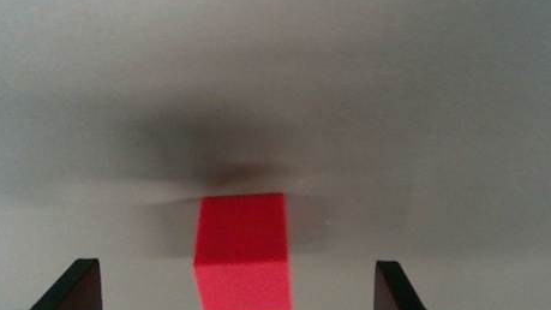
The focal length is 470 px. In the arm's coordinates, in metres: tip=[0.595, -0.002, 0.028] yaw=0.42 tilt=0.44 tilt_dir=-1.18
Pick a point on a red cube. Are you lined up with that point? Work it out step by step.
Red cube: at (243, 256)
Going straight down, the gripper lands at: (239, 280)
Gap right in the image ~ 0.001 m
Gap up in the image ~ 0.008 m
Image right, in the arm's axes = (cos(yaw), sin(yaw)) = (cos(0.42), sin(0.42)) = (0.913, 0.408)
Image up, in the arm's axes = (-sin(yaw), cos(yaw)) = (-0.408, 0.913)
Move = gap right * image right + gap up * image up = 0.001 * (0.913, 0.408) + 0.008 * (-0.408, 0.913) = (-0.002, 0.008) m
New position = tip + move = (0.595, -0.002) + (-0.002, 0.008) = (0.593, 0.006) m
Length of the move = sqrt((-0.002)**2 + 0.008**2) = 0.008 m
Lined up (within 0.02 m)? 0.008 < 0.02, so yes
